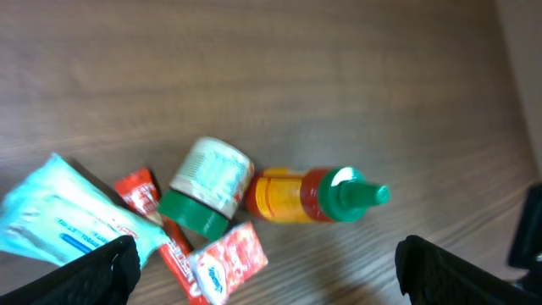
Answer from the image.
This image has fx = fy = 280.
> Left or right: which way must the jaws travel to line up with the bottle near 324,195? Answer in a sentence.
Relative to the gripper, the bottle near 324,195 is on the right.
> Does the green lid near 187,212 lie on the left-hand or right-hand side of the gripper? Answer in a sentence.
In the photo, the green lid near 187,212 is found to the left of the gripper.
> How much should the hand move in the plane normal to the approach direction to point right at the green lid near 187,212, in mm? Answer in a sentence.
In the end effector's frame, pointing the fingers straight at the green lid near 187,212 calls for a shift of 71 mm left and 75 mm down.
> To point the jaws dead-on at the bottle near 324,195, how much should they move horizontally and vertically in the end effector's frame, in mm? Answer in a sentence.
Aligning the claw with the bottle near 324,195 in the gripper's frame takes 40 mm right and 46 mm down.
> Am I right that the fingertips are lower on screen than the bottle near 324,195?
Yes.
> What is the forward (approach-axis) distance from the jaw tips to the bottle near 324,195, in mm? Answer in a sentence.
To be level with the bottle near 324,195, the gripper must still advance 101 mm.
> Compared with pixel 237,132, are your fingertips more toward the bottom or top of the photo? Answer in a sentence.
The fingertips are nearer the bottom of the photo than pixel 237,132.
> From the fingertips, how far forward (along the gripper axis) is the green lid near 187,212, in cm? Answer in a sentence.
In the pointing direction, the distance still to close between the jaws and the green lid near 187,212 is 12 cm.
